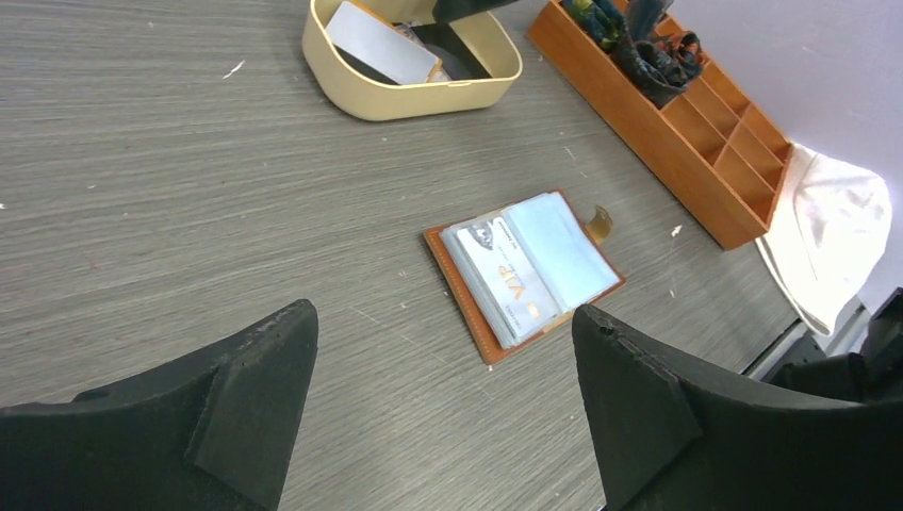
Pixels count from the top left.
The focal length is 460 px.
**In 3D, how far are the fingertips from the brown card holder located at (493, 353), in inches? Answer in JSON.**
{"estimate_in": 6.7}

